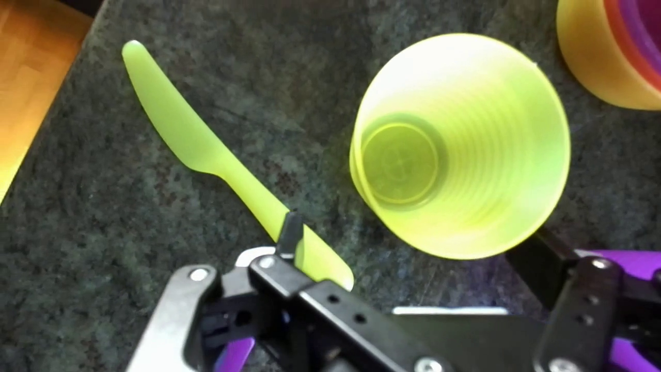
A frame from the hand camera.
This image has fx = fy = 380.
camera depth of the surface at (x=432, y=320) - 0.09 metres.
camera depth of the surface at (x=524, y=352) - 0.08 metres.
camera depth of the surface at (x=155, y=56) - 0.20 metres.
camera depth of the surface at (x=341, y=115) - 0.21 metres.
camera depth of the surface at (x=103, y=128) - 0.20 metres.
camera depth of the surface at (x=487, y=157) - 0.17 metres.
